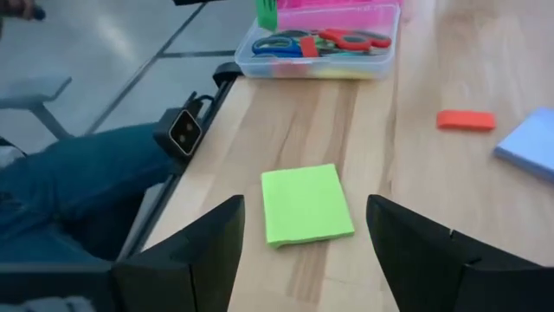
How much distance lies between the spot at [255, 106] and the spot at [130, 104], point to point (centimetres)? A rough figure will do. 189 cm
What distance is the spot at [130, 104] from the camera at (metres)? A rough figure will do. 1.96 m
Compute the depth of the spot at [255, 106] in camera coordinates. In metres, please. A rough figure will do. 0.38 m
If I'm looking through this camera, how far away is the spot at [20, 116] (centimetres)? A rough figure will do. 205 cm
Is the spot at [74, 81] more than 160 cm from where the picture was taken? yes
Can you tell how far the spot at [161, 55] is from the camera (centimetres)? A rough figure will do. 229 cm
